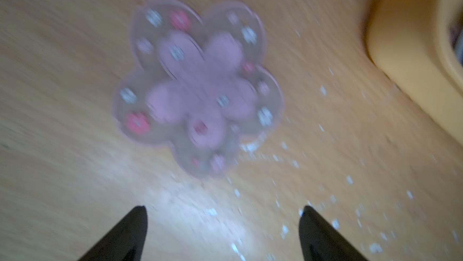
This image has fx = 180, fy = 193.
In the real world, how wide is the pink blossom coaster, in millimeters? A rough figure will do. Digits only.
Answer:
146
